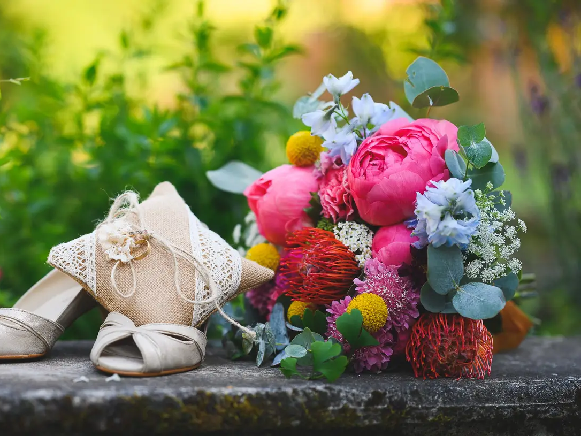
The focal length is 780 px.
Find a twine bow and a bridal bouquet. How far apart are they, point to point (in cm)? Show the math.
Twine bow: at (143, 236), depth ≈ 72.2 cm
Bridal bouquet: at (381, 236), depth ≈ 71.9 cm
Gap across the image ≈ 22.1 cm
Depth gap = 72.2 - 71.9 = 0.3 cm
Distance = √(gap across the image² + depth gap²) = √(22.1² + 0.3²) = 22.1 cm
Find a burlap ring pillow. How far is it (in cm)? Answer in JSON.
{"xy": [161, 266], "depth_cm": 72.1}
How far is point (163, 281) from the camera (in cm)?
71.5
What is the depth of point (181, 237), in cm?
73.3
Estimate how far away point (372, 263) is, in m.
0.709
